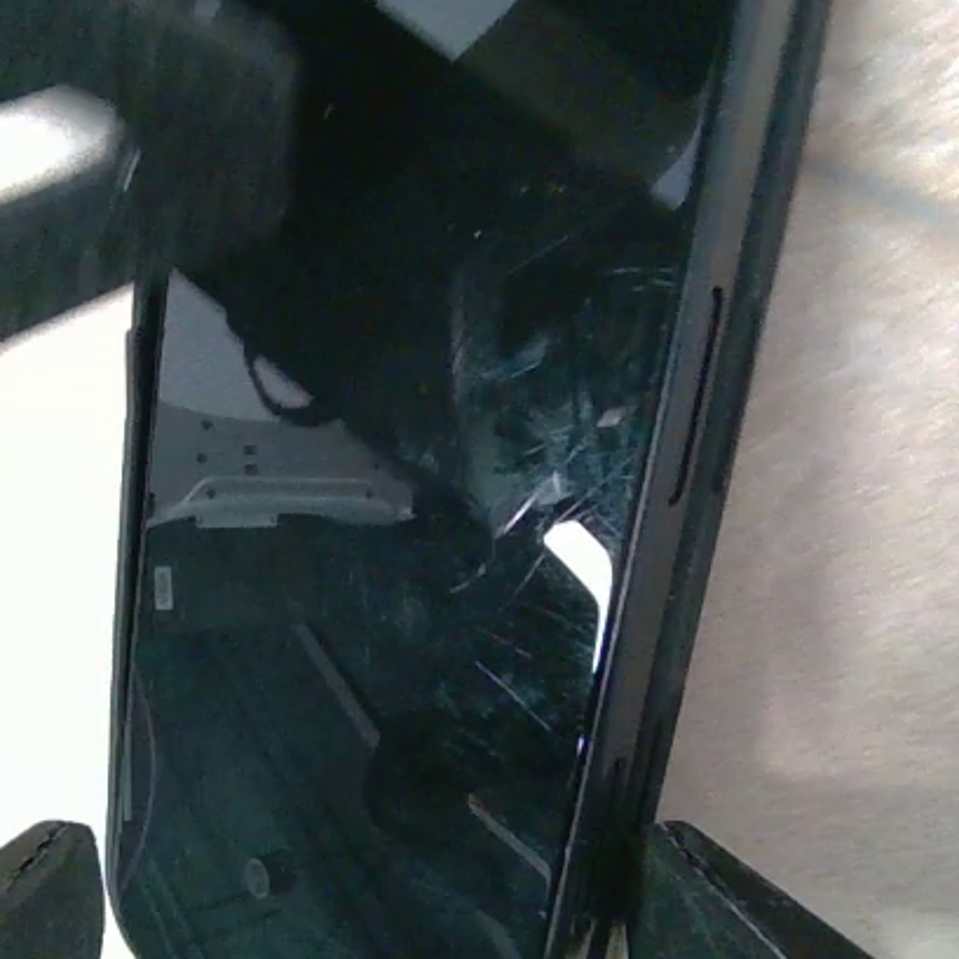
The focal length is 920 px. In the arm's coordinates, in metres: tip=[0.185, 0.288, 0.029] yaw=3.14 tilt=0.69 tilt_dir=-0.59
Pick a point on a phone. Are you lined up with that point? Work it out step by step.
Phone: at (432, 427)
Spot straight below the gripper: (408, 843)
Gap right in the picture ≈ 0.004 m
Gap up in the picture ≈ 0.046 m
Picture right, in the arm's axes = (cos(yaw), sin(yaw)) = (cos(3.14), sin(3.14)) = (-1.000, 0.002)
Picture up, in the arm's axes = (-sin(yaw), cos(yaw)) = (-0.002, -1.000)
Move = gap right · picture right + gap up · picture up = 0.004 · (-1.000, 0.002) + 0.046 · (-0.002, -1.000) = (-0.004, -0.046) m
New position = tip + move = (0.185, 0.288) + (-0.004, -0.046) = (0.181, 0.242) m
Length of the move = √((-0.004)² + (-0.046)²) = 0.046 m
Lined up (within 0.02 m)? 0.046 ≥ 0.02, so no
